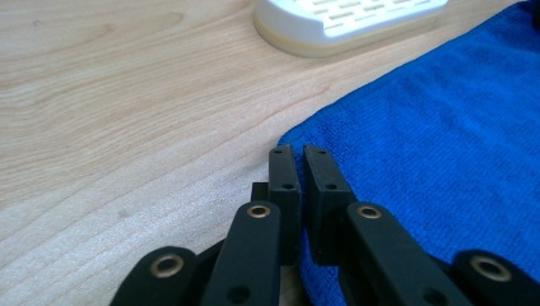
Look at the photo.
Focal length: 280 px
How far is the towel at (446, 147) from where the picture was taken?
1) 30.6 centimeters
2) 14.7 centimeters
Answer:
2)
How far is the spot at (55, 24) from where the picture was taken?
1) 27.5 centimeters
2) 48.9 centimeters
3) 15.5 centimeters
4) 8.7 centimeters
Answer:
3)
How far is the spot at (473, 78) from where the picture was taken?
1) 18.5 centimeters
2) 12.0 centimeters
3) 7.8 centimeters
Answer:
1)
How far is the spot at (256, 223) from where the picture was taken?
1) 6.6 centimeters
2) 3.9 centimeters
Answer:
1)
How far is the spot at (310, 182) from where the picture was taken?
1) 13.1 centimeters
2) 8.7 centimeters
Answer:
2)
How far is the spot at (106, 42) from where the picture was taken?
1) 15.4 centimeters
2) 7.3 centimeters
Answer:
1)
